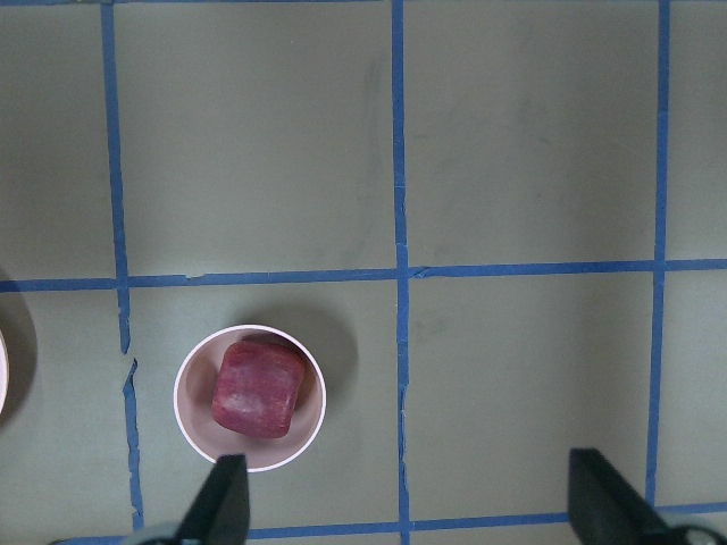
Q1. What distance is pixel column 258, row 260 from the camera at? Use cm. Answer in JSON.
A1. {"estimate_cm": 46.2}

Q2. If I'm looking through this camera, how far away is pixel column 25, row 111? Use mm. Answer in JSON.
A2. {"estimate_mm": 439}

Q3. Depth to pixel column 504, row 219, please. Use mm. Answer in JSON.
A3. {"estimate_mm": 469}

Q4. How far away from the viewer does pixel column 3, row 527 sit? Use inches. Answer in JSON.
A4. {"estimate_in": 18.6}

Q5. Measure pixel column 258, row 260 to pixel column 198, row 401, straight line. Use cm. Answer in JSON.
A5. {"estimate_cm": 12.8}

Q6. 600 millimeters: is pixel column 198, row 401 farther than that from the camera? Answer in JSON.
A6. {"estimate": false}

